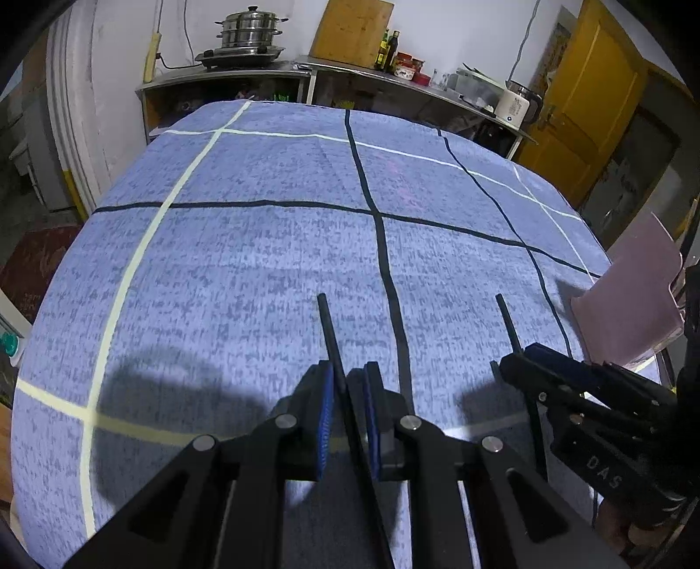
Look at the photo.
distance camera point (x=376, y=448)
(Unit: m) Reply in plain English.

From where the picture was taken, point (x=376, y=448) is about 0.071 m away.

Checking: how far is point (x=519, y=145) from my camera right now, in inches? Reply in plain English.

Point (x=519, y=145) sits 41.6 in from the camera.

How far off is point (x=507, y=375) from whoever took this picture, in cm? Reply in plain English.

Relative to the camera, point (x=507, y=375) sits at a depth of 13.6 cm.

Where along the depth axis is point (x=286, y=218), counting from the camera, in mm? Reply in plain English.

From where the picture was taken, point (x=286, y=218) is about 176 mm away.

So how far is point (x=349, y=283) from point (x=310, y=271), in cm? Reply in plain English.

Between point (x=349, y=283) and point (x=310, y=271), the distance is 2.4 cm.

